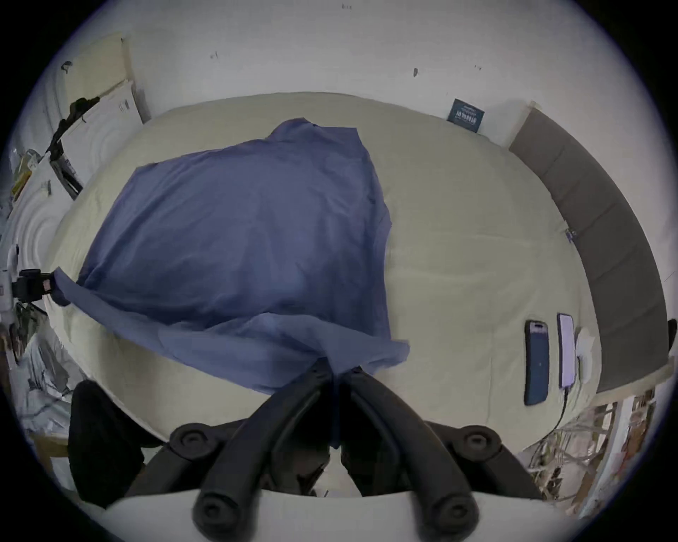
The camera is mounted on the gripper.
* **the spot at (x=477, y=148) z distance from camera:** 53 centimetres.
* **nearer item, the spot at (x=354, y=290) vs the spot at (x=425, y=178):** The spot at (x=354, y=290).
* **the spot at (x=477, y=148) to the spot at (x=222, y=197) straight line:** 82 centimetres.
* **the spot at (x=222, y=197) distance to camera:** 29 centimetres.
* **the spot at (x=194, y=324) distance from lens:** 20 centimetres.
